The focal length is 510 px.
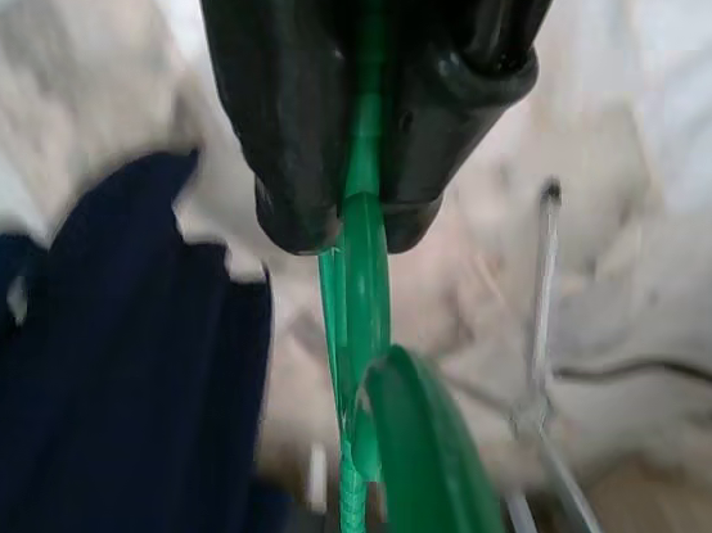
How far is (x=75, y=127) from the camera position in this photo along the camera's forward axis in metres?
0.737

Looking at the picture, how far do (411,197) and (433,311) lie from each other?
89.7cm

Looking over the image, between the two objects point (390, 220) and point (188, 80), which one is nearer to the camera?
point (390, 220)

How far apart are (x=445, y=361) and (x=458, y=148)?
1.002 m

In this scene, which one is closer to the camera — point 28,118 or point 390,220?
point 390,220

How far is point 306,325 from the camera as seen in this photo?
3.188 ft

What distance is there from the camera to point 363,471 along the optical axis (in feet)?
0.248

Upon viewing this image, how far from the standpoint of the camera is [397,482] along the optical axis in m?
0.047

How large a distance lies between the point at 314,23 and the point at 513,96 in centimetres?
2.7

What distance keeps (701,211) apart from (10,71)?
3.548 ft

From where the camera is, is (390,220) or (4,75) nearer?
(390,220)

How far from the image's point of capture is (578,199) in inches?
33.37

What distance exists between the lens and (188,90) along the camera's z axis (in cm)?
71.5

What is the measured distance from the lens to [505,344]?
101.5 centimetres

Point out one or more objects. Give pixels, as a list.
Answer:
- green hanger (366,379)

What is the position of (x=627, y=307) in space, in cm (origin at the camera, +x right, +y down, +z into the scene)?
(50.7, 7.7, 97.0)

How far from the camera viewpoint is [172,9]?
0.661m

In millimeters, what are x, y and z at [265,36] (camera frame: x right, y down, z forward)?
(-11, -29, 65)
